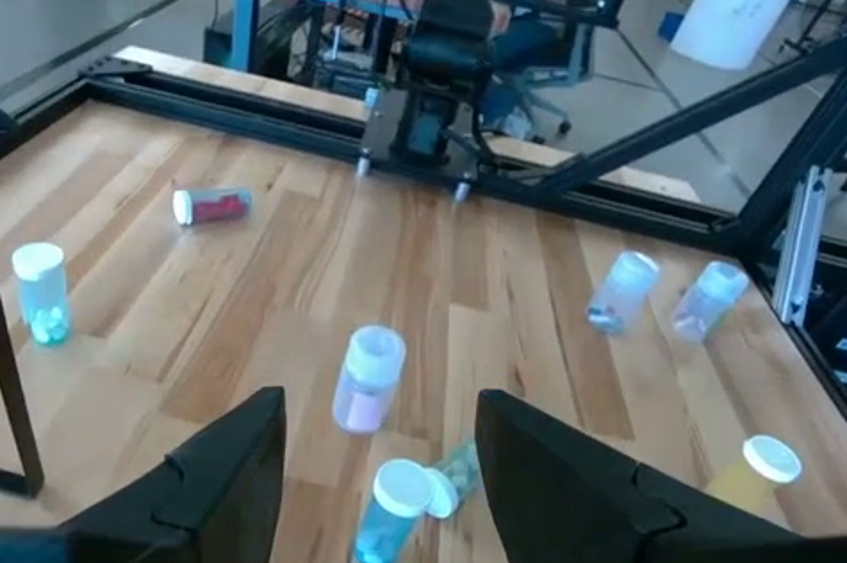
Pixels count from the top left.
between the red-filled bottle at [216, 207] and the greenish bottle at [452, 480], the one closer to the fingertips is the greenish bottle.
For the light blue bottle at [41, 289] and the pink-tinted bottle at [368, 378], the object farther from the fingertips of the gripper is the light blue bottle.
